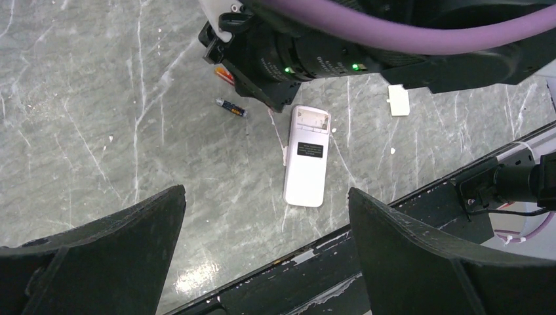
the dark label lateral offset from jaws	Right 48mm
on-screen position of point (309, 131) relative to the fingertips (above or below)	Above
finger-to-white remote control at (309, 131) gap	242mm
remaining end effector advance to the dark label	167mm
